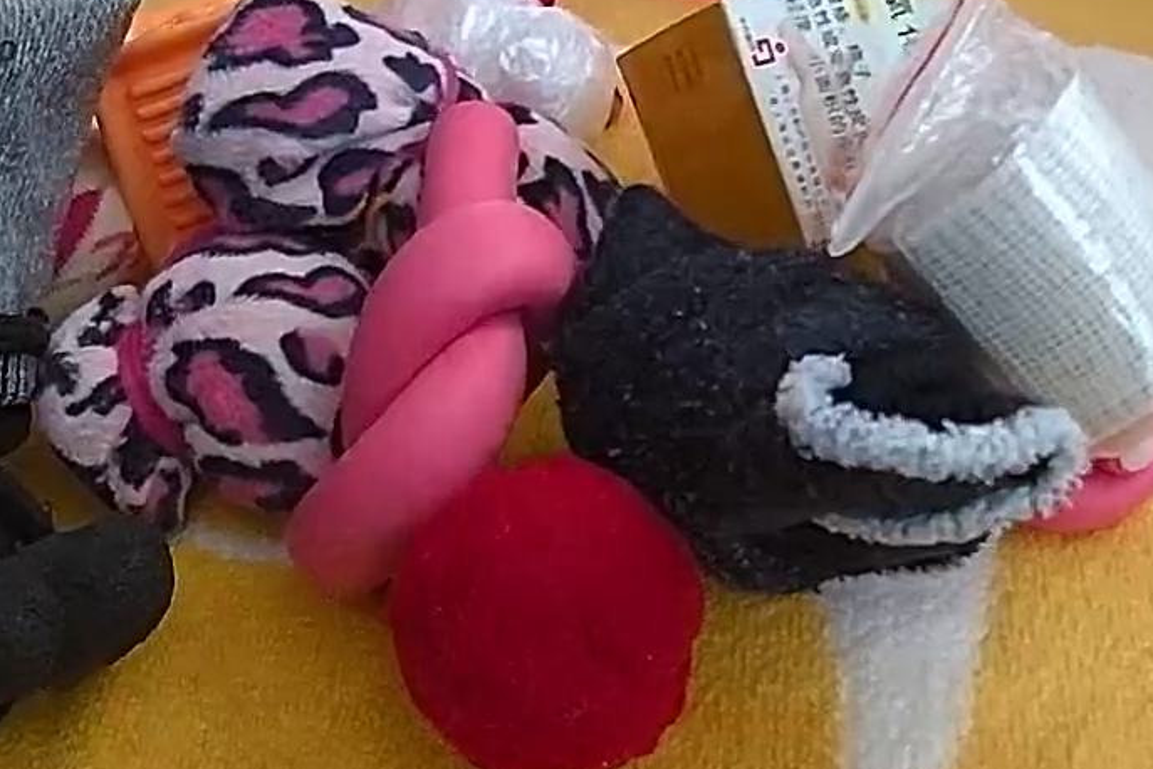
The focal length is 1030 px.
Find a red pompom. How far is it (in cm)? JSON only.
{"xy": [542, 606], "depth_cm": 12.2}
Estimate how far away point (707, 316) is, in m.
0.12
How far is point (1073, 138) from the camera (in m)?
0.12
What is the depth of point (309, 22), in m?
0.16
